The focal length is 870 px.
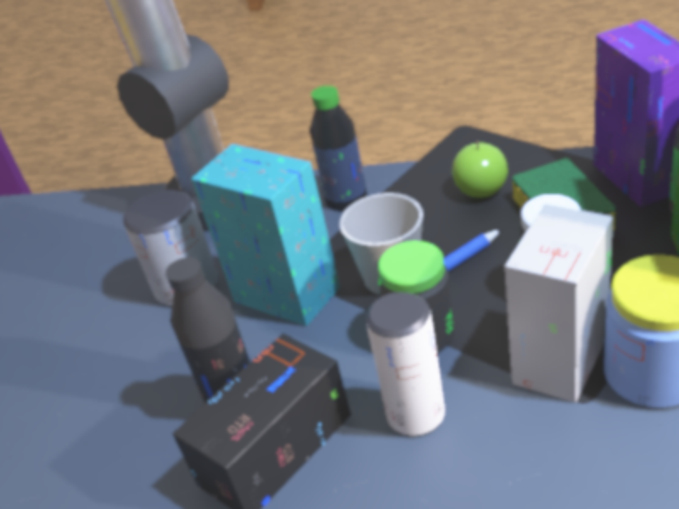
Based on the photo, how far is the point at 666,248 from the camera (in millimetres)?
903

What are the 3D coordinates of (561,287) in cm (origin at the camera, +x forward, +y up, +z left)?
(68.9, -2.7, -17.8)

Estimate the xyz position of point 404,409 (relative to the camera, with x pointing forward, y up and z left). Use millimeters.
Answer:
(748, -135, -57)

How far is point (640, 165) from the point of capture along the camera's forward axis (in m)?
0.932

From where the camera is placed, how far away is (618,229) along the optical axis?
940 millimetres

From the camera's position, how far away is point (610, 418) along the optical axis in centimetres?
75.0

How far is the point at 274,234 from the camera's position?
2.747 ft

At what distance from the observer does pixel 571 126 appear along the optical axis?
2.545m

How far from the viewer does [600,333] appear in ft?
2.599

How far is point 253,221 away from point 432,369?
233 mm

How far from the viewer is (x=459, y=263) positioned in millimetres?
935

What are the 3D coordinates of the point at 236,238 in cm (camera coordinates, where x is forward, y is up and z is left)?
(87.7, 1.6, 10.2)

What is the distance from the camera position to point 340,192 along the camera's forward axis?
1034 millimetres
